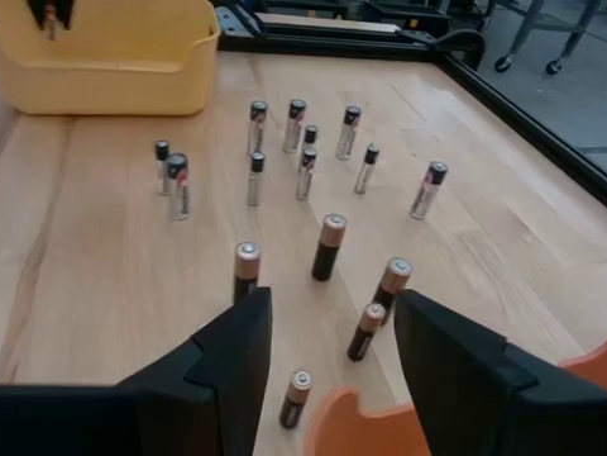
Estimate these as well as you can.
Prompt: Does the small dark battery @ (374, 312) fail to be nearer the camera than the silvery battery @ (352, 112)?
Response: no

Prompt: Should the photographer's focus distance for the silvery battery @ (352, 112) be set farther or nearer compared with that for the small dark battery @ (374, 312)?
Response: farther

